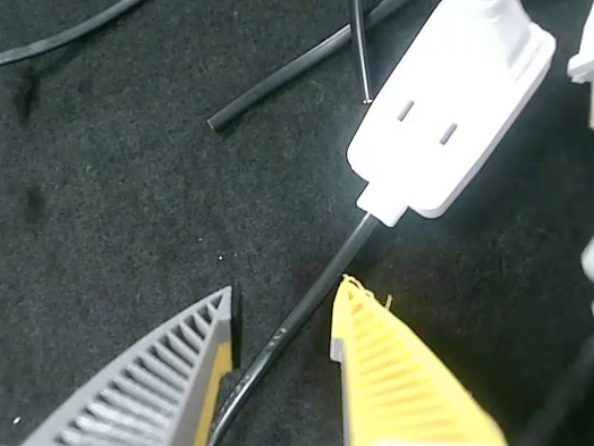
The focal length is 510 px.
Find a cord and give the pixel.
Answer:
(334, 268)

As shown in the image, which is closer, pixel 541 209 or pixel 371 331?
pixel 371 331

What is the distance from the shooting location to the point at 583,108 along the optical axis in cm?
14.0

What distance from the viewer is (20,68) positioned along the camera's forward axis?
19.4 cm

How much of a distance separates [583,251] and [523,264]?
14 millimetres

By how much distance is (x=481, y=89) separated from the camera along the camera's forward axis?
0.407 feet

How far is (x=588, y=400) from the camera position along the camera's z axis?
0.13 meters

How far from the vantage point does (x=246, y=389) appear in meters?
0.15

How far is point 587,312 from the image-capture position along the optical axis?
5.18 inches

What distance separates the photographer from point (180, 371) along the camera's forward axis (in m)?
0.10

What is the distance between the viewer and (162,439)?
81 mm

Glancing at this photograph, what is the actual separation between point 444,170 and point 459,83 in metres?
0.02

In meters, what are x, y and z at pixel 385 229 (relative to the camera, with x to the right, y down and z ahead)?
(0.025, 0.002, 0.147)

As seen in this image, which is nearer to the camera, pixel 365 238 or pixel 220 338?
pixel 220 338

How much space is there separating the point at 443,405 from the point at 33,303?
0.14 metres

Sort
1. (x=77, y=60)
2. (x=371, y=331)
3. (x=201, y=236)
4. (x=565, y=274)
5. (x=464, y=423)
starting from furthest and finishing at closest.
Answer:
1. (x=77, y=60)
2. (x=201, y=236)
3. (x=565, y=274)
4. (x=371, y=331)
5. (x=464, y=423)

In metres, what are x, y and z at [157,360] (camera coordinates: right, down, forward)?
(-0.027, 0.027, 0.099)

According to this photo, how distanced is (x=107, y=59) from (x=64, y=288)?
0.273 ft
